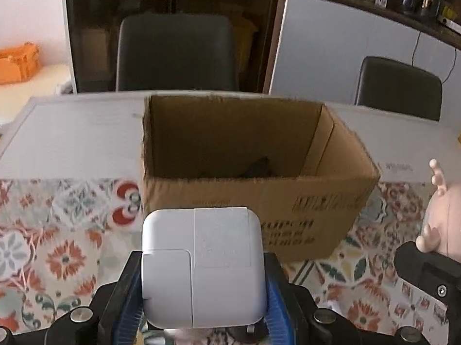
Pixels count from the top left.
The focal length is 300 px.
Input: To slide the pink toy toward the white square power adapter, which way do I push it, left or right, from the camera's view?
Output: Left.
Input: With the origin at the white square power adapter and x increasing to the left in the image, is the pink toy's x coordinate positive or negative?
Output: Negative.
